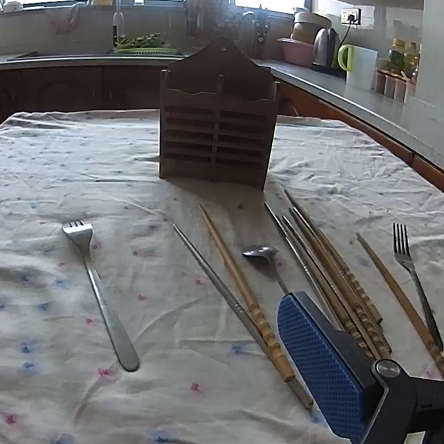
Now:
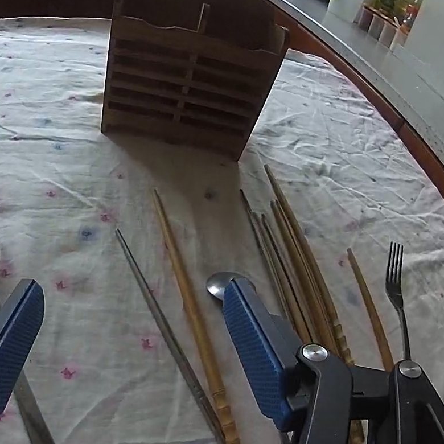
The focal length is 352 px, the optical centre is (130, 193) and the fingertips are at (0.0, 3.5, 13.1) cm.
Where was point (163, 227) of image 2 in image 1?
[208, 224]
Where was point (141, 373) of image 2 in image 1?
[195, 298]
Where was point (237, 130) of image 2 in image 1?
[256, 163]
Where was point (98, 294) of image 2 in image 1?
[162, 257]
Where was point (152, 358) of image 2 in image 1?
[203, 290]
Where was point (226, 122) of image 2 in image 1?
[248, 157]
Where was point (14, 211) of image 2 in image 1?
[100, 216]
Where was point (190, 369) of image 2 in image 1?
[233, 298]
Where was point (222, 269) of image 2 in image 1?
[252, 244]
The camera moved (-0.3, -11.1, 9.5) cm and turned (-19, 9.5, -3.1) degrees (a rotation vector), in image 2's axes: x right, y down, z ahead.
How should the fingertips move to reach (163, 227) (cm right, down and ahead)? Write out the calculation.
Same point in image 1: (208, 224)
Lens distortion: small
Corrected for the turn = (208, 224) rotated by (19, -9.5, 3.1) degrees = (150, 109)
Shift in y = 109 - 227 = -118 px
Pixels from centre = 109 - 193 = -84 px
Depth = (focal length × move down - pixels from centre × move ahead) / shift = (352 × (-11.1) - (-84) × 9.5) / (-118) = (-3907.2 - (-798)) / (-118) = -3109.2 / (-118) = 26.3 cm
Right of the camera = (x - centre x) × depth / focal length = (163 - 130) × 26.3 / 352 = 2.5 cm
Down from the camera = (y - centre y) × depth / focal length = (227 - 193) × 26.3 / 352 = 2.5 cm
Offset = (right, down, depth) - fingertips = (2.5, 2.5, 26.3) - (0.0, 3.5, 13.1) = (2.5, -1.0, 13.2) cm
Between the fingers? no
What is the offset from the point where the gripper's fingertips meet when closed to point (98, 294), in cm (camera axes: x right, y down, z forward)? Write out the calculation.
Same point in image 1: (162, 257)
Lens distortion: small
Corrected for the turn = (162, 257) rotated by (19, -9.5, 3.1) degrees = (103, 139)
Shift in y = 139 - 294 = -155 px
Pixels from centre = 139 - 193 = -54 px
Depth = (focal length × move down - pixels from centre × move ahead) / shift = (352 × (-11.1) - (-54) × 9.5) / (-155) = (-3907.2 - (-513)) / (-155) = -3394.2 / (-155) = 21.9 cm
Right of the camera = (x - centre x) × depth / focal length = (98 - 130) × 21.9 / 352 = -2.0 cm
Down from the camera = (y - centre y) × depth / focal length = (294 - 193) × 21.9 / 352 = 6.3 cm
Offset = (right, down, depth) - fingertips = (-2.0, 6.3, 21.9) - (0.0, 3.5, 13.1) = (-2.0, 2.8, 8.8) cm
Between the fingers? no
